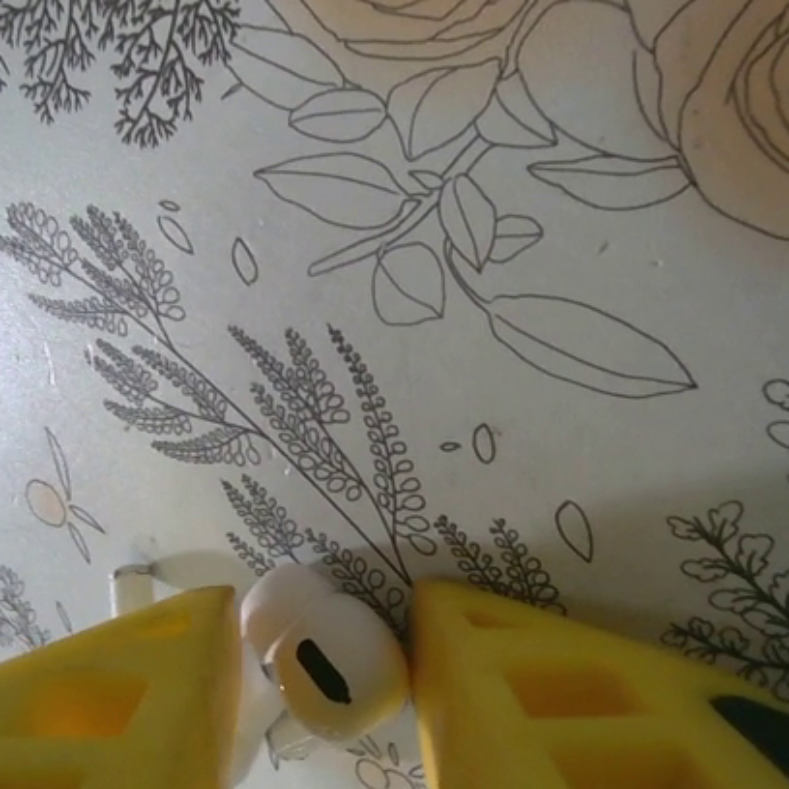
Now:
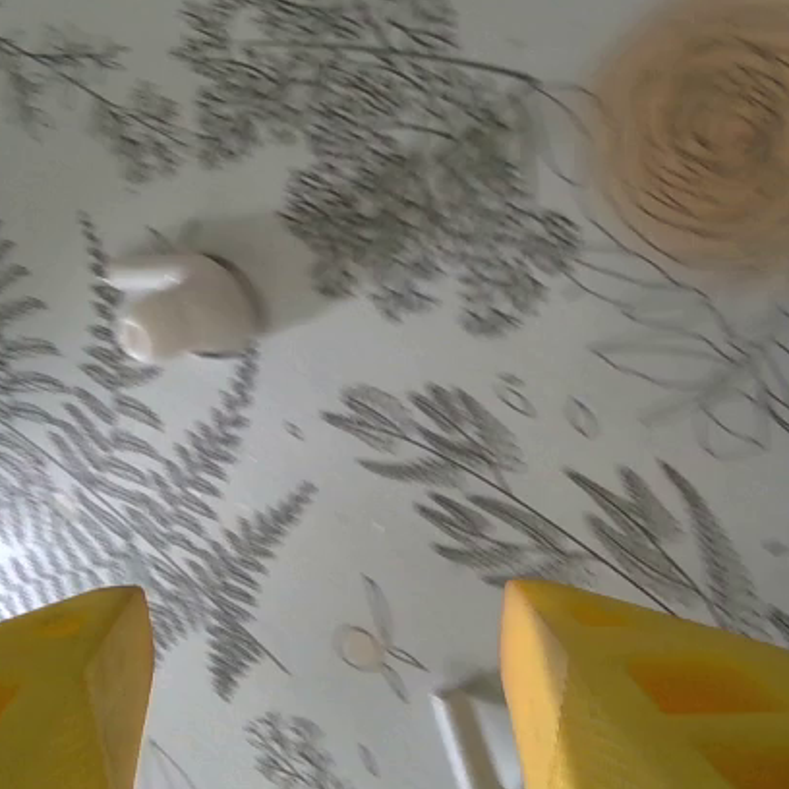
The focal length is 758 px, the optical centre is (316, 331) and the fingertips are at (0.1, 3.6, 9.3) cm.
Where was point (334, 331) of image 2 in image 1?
out of view
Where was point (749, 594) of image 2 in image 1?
[417, 497]
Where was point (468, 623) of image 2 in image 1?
[141, 491]
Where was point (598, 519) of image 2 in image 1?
[261, 387]
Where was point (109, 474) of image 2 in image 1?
out of view
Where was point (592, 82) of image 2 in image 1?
out of view
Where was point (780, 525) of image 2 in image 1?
[453, 416]
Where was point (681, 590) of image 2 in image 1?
[346, 482]
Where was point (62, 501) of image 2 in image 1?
out of view
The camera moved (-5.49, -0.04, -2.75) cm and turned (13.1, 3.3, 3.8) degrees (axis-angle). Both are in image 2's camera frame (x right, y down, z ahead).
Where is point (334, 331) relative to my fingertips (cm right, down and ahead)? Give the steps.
In image 1: out of view, so can't triangulate
Depth ≈ 13.1 cm
Right of the camera = (x - centre x) · depth / focal length = (334 - 316) · 13.1 / 758 = 0.3 cm
Down from the camera = (y - centre y) · depth / focal length = (331 - 331) · 13.1 / 758 = 0.0 cm
From the fingertips = (right, down, depth) - fingertips = (0.3, 0.0, 13.1) - (0.1, 3.6, 9.3) = (0.2, -3.6, 3.8) cm
Between the fingers? no
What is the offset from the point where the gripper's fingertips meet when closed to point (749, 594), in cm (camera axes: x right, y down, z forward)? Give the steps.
In image 1: (417, 497)
Lens distortion: small
Corrected for the turn = (417, 497) rotated by (-13.1, -3.3, -3.8) degrees = (397, 683)
Shift in x = 397 - 749 = -352 px
Pixels from centre = 397 - 316 = 81 px
Depth = (focal length · move right - pixels from centre · move ahead) / shift = (758 · (-5.49) - 81 · (-2.75)) / (-352) = (-4161.42 - (-222.75)) / (-352) = -3938.67 / (-352) = 11.2 cm
Right of the camera = (x - centre x) · depth / focal length = (749 - 316) · 11.2 / 758 = 6.4 cm
Down from the camera = (y - centre y) · depth / focal length = (594 - 331) · 11.2 / 758 = 3.9 cm
From the fingertips = (right, down, depth) - fingertips = (6.4, 3.9, 11.2) - (0.1, 3.6, 9.3) = (6.3, 0.3, 1.9) cm
Between the fingers? no
